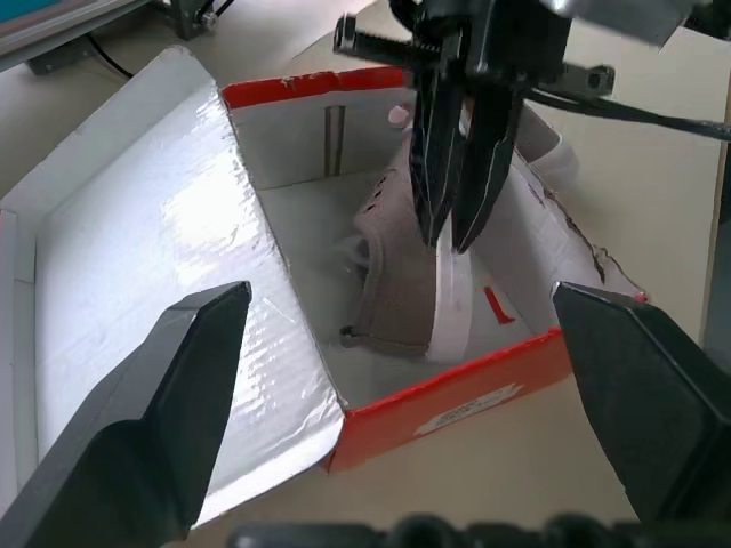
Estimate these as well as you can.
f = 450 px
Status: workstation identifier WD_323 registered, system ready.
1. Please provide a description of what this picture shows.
The picture shows a view between two dark gripper fingers of an open red and white box holding a shoe on a pale table, with another black gripper reaching down into the box.
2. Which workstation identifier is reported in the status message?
The reported workstation identifier is WD_323.
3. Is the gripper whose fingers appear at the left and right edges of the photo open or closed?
It is open.
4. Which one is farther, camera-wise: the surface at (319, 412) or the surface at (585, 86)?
the surface at (585, 86)
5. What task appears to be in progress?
Handling a shoe in a box
